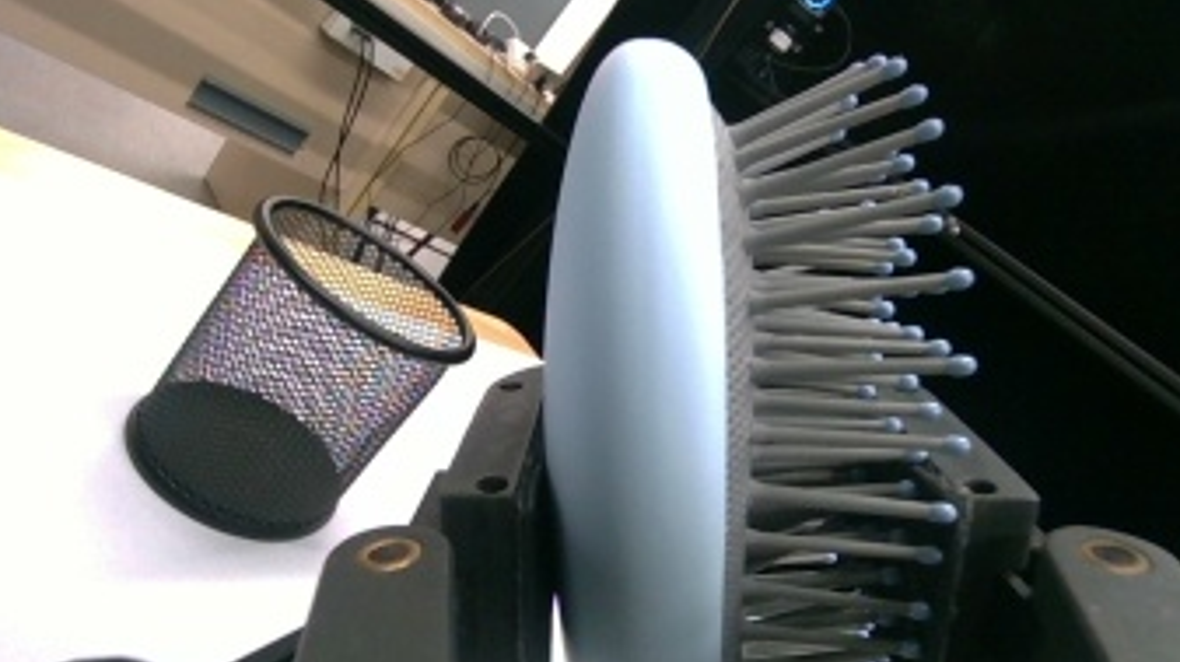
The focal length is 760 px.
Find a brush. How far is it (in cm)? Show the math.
Location: (737, 397)
Endpoints: (544, 423), (919, 423)
Apparent span = 919 - 544 = 375 px
Real span ≈ 4.5 cm
Distance from the camera = focal length × real span / apparent span = 760 × 4.5 / 375 = 9.1 cm
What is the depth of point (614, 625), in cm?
7.7
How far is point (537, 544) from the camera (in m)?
0.087
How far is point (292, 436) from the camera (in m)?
0.261
